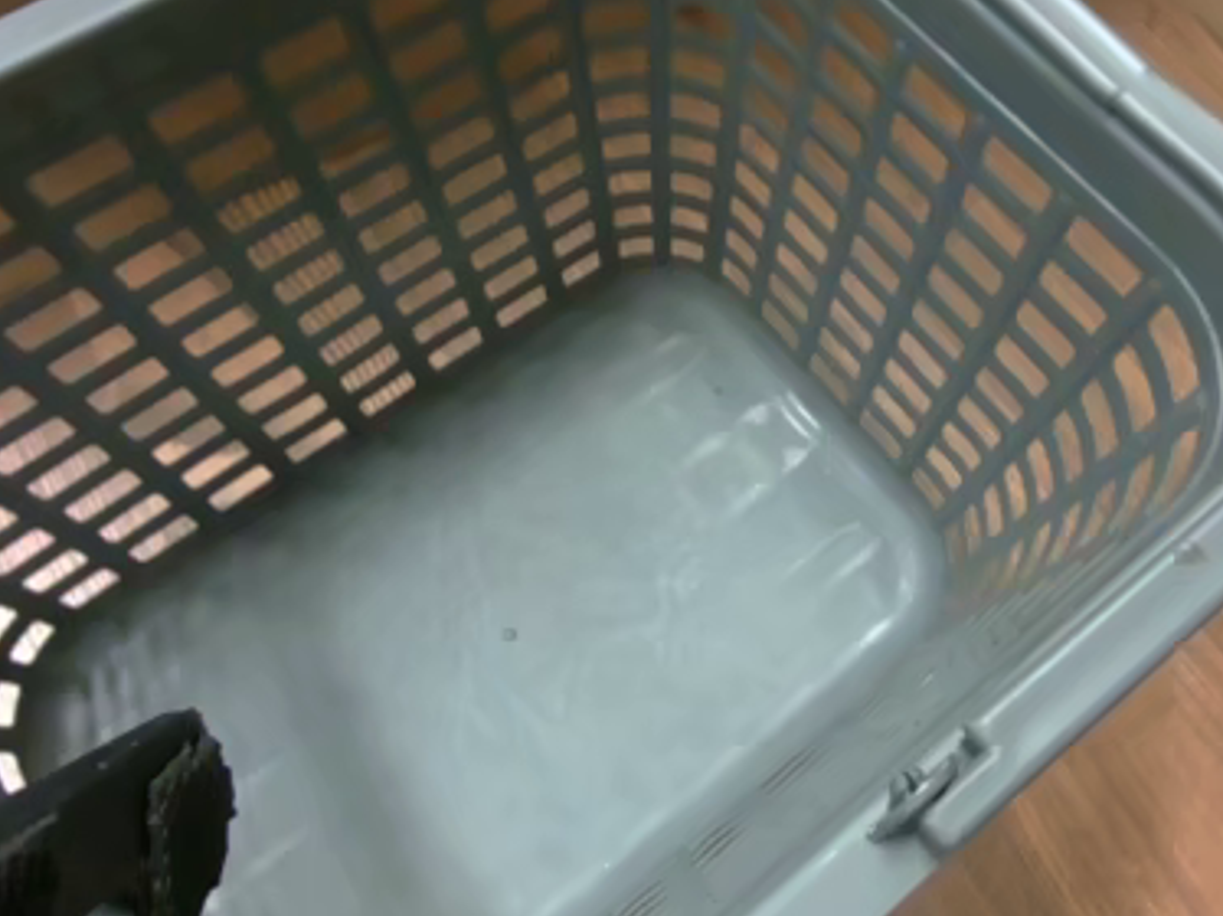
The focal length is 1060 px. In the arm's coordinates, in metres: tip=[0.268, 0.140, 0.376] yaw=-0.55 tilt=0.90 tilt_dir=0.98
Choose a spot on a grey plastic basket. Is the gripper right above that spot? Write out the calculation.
Grey plastic basket: pixel (547, 341)
Going straight down, the gripper lands at: (703, 870)
Error right in the picture ≈ -0.082 m
Error up in the picture ≈ 0.230 m
Picture right, in the arm's axes = (cos(yaw), sin(yaw)) = (cos(-0.55), sin(-0.55)) = (0.853, -0.523)
Picture up, in the arm's axes = (-sin(yaw), cos(yaw)) = (0.523, 0.853)
Move = error right × picture right + error up × picture up = -0.082 × (0.853, -0.523) + 0.230 × (0.523, 0.853) = (0.050, 0.239) m
Goal = tip + move = (0.268, 0.140) + (0.050, 0.239) = (0.318, 0.379) m
Distance to move = √(0.050² + 0.239²) = 0.244 m
Lined up (within 0.02 m)? 0.244 ≥ 0.02, so no
